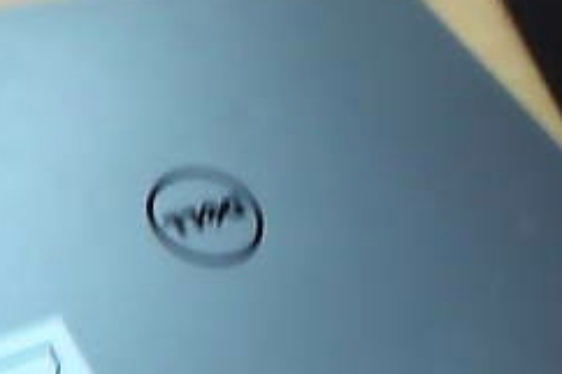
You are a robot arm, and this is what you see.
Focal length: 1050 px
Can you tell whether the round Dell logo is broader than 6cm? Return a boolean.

False

